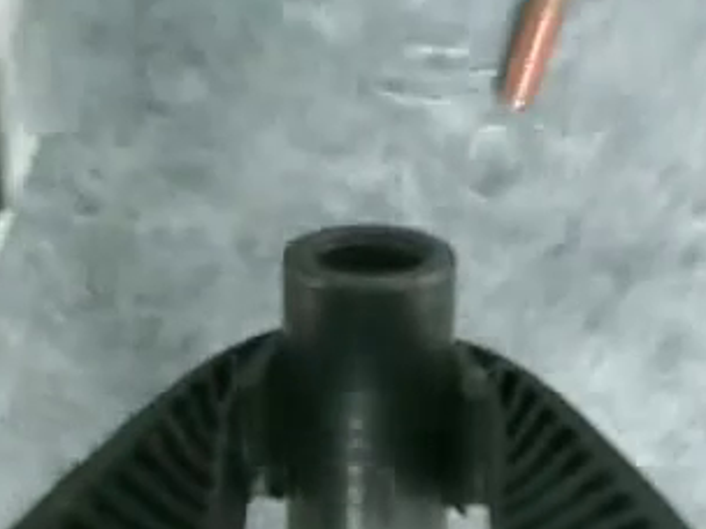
<question>How far off is the black sleeve near 370,300 from whoever took this picture? Answer in millimetres.</question>
<answer>109 mm.</answer>
<question>closer to camera: the point at 686,506 or the point at 303,325?</question>
<answer>The point at 303,325.</answer>
<question>For this image, determine the depth of the point at 667,302. Answer in millimetres.</question>
<answer>256 mm.</answer>
<question>How much deeper does the point at 663,293 sit in the image than the point at 312,416? Answer in millimetres.</question>
<answer>143 mm.</answer>
